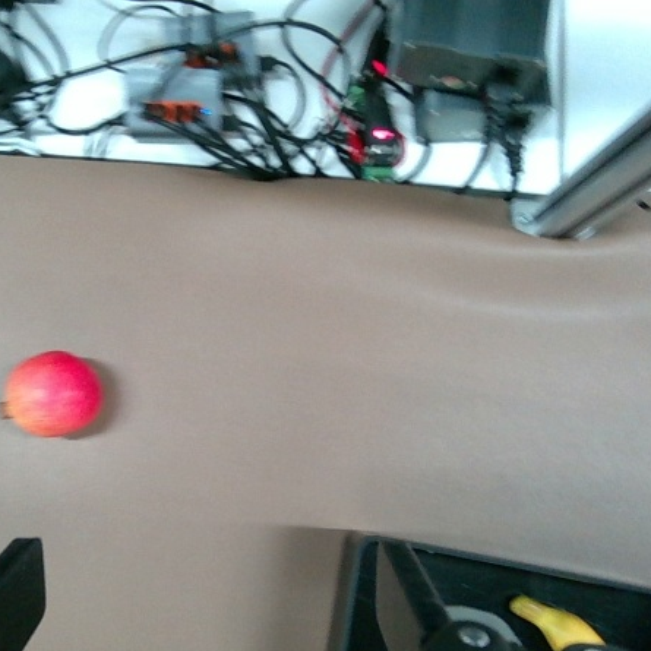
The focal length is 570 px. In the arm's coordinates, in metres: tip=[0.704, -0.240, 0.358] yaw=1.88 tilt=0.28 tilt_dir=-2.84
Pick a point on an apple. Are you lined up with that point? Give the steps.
Apple: pixel (54, 397)
Going straight down, the gripper lands at: (237, 500)
Error right in the picture ≈ -0.147 m
Error up in the picture ≈ 0.089 m
Picture right, in the arm's axes = (cos(yaw), sin(yaw)) = (cos(1.88), sin(1.88)) = (-0.304, 0.953)
Picture up, in the arm's axes = (-sin(yaw), cos(yaw)) = (-0.953, -0.304)
Move = error right · picture right + error up · picture up = -0.147 · (-0.304, 0.953) + 0.089 · (-0.953, -0.304) = (-0.040, -0.167) m
New position = tip + move = (0.704, -0.240) + (-0.040, -0.167) = (0.664, -0.407) m
Distance to move = √((-0.040)² + (-0.167)²) = 0.172 m
Lined up (within 0.02 m)? 0.172 ≥ 0.02, so no
